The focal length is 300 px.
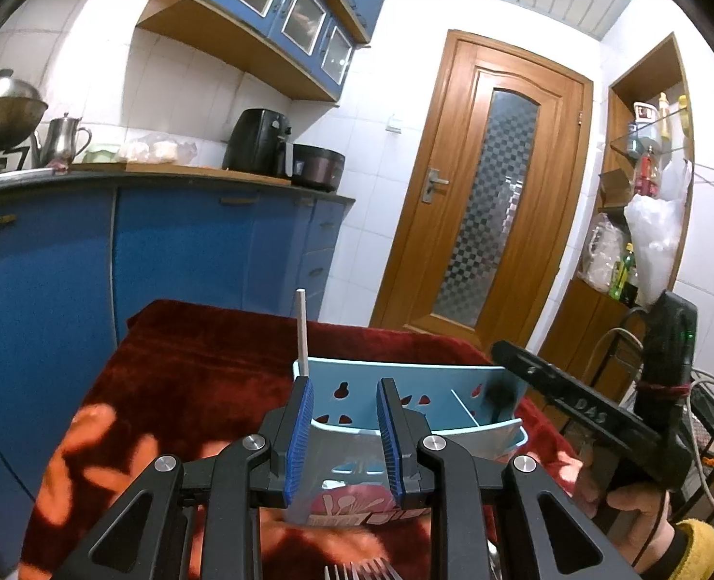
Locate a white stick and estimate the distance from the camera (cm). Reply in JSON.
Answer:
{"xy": [302, 335], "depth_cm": 16.7}

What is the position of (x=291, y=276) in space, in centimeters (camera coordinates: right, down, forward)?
(-27.2, -5.5, 121.7)

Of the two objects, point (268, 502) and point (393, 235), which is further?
point (393, 235)

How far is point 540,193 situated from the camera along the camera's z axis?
1.241m

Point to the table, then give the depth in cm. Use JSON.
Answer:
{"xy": [171, 374], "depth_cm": 26.1}

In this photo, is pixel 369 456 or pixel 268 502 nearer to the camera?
pixel 268 502

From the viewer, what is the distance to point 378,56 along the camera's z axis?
1290 mm

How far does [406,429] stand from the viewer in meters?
0.084

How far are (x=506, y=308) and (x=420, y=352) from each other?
116.1 cm

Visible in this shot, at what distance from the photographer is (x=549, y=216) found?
49.14 inches

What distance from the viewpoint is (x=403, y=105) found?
1.337 meters

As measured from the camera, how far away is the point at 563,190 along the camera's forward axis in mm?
1191

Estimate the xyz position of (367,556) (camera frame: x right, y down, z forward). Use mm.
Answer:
(9, 182, 144)

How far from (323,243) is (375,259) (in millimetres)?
303

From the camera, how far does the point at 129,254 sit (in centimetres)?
45.8

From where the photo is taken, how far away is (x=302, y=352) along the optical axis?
16.9cm

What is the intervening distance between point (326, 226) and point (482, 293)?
858 mm

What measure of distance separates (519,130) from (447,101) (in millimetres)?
396
